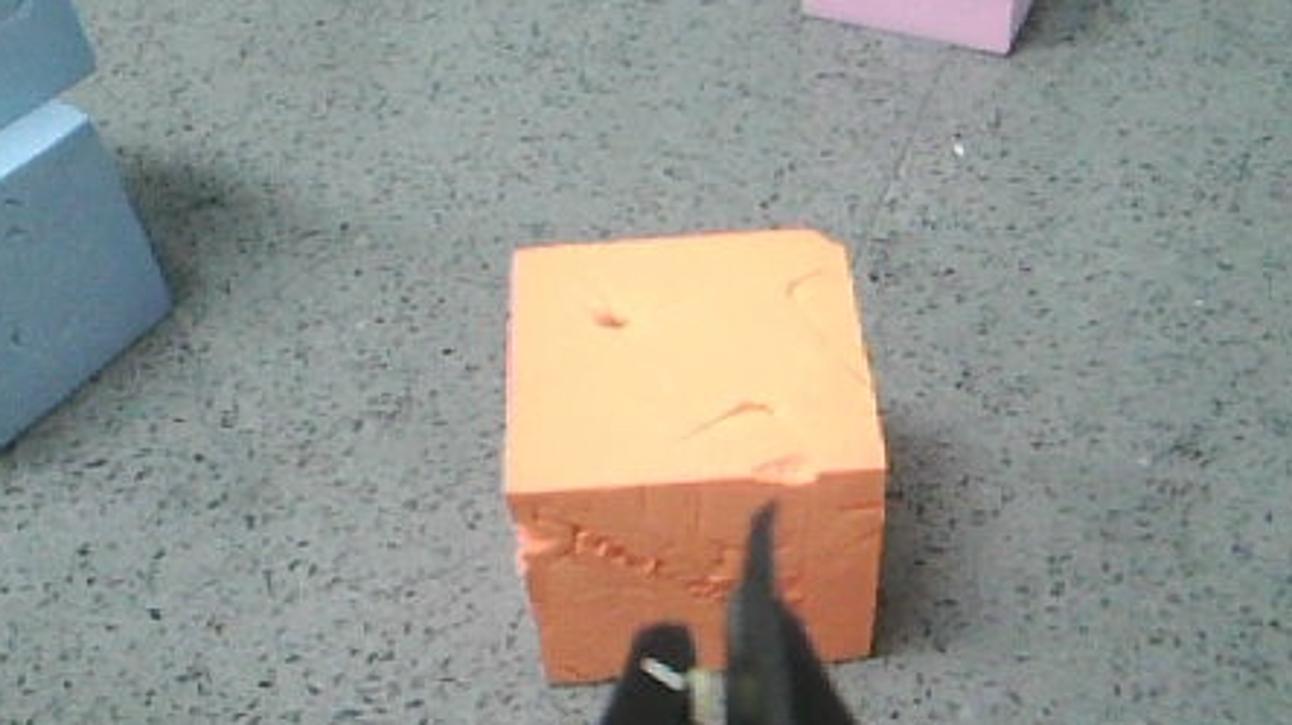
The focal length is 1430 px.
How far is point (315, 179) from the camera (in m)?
0.381
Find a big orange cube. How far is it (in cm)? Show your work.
Position in the image: (688, 371)
Opposite edges: (503, 468), (880, 439)
Apparent size = √((880 − 503)² + (468 − 439)²) = 378 px
Actual size ≈ 6.2 cm
Depth = focal length × actual size / apparent size = 1430 × 6.2 / 378 = 23.5 cm
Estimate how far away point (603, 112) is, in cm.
39.7
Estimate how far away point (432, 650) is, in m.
0.279
